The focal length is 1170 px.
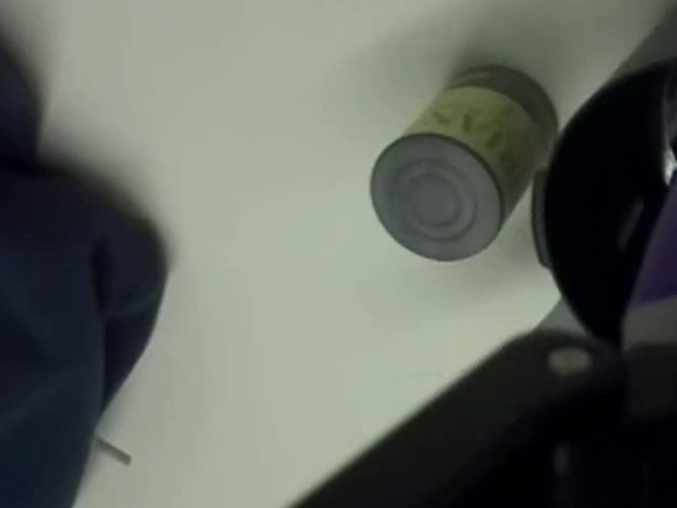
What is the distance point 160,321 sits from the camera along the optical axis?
51.5 centimetres

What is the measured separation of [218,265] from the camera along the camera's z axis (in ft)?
1.60

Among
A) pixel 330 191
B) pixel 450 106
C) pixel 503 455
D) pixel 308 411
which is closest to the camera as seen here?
pixel 503 455

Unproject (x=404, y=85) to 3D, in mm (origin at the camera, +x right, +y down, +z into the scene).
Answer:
(23, -59, 412)

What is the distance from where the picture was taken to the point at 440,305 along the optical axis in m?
0.45

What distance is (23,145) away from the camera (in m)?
0.49

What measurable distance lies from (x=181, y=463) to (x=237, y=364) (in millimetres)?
68

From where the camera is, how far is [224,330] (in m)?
0.50

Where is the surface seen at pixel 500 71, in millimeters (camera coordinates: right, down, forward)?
(53, -61, 388)

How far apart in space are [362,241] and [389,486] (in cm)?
34.8

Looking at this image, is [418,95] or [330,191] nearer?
[418,95]

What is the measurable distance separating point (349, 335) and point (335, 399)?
3.3 centimetres

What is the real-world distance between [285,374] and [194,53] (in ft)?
0.45

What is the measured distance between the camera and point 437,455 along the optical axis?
0.11m

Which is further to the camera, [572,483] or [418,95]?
[418,95]

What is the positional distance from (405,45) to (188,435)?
0.717 feet

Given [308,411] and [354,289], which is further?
[308,411]

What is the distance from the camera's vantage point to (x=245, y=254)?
0.48 meters

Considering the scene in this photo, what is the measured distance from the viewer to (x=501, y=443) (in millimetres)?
109

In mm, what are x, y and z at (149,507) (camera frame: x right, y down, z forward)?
(-80, 112, 573)

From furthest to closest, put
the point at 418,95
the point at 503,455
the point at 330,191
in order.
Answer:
1. the point at 330,191
2. the point at 418,95
3. the point at 503,455

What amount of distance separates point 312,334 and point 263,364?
3.0 centimetres

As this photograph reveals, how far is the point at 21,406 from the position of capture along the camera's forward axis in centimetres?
48.1
